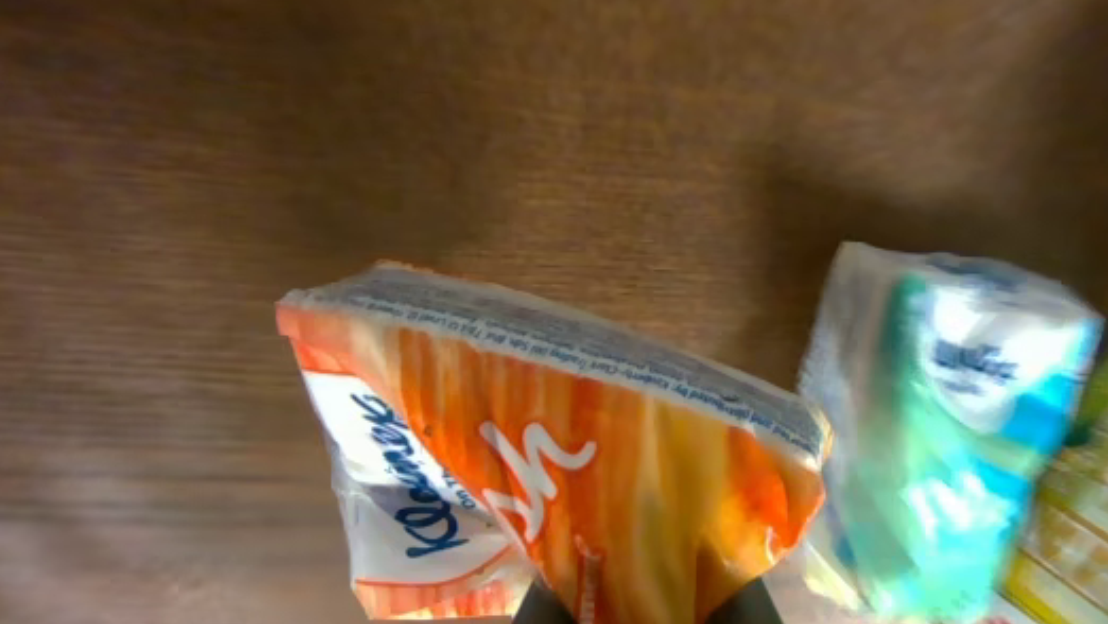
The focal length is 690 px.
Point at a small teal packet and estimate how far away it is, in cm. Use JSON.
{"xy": [954, 344], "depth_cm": 12.6}
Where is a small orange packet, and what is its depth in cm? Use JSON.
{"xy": [580, 455], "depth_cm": 7.3}
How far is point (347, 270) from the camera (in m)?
0.151
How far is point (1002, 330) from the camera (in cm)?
12.7
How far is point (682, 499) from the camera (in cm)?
7.1
